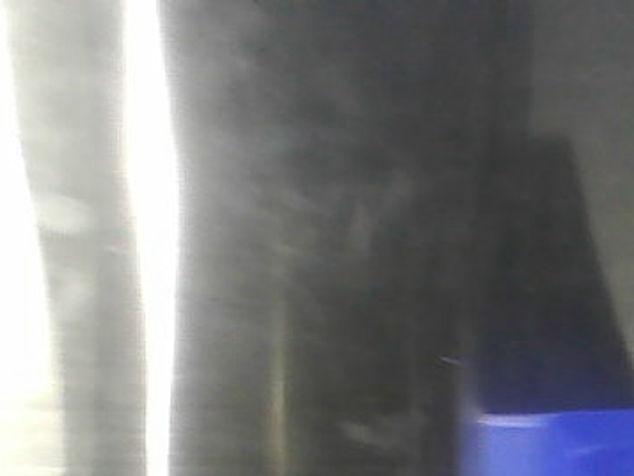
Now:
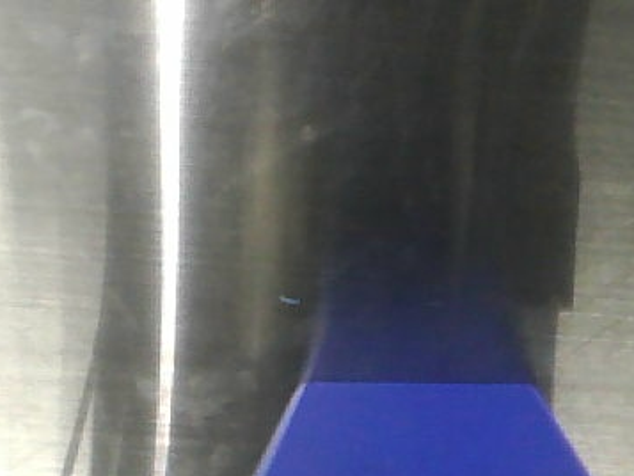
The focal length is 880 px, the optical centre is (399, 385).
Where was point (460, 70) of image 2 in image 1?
[556, 204]
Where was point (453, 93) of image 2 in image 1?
[552, 218]
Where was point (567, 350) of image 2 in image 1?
out of view
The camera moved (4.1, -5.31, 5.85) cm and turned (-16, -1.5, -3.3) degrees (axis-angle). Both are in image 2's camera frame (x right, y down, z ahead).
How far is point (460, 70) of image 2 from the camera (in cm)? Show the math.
Match in image 1: (556, 204)
Lens distortion: small
Corrected for the turn = (556, 204) rotated by (16, 1.5, 3.3) degrees = (617, -66)
Parallax in x = 617 - 460 = 157 px
Pixels from centre = 617 - 399 = 218 px
Depth = (focal length * move right - pixels from centre * move ahead) / parallax = (880 * 4.1 - 218 * 5.85) / 157 = (3608 - 1275.3) / 157 = 2332.7 / 157 = 14.9 cm
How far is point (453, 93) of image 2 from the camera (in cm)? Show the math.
Match in image 1: (552, 218)
Lens distortion: small
Corrected for the turn = (552, 218) rotated by (16, 1.5, 3.3) degrees = (610, -49)
Parallax in x = 610 - 453 = 157 px
Pixels from centre = 610 - 399 = 211 px
Depth = (focal length * move right - pixels from centre * move ahead) / parallax = (880 * 4.1 - 211 * 5.85) / 157 = (3608 - 1234.35) / 157 = 2373.65 / 157 = 15.1 cm
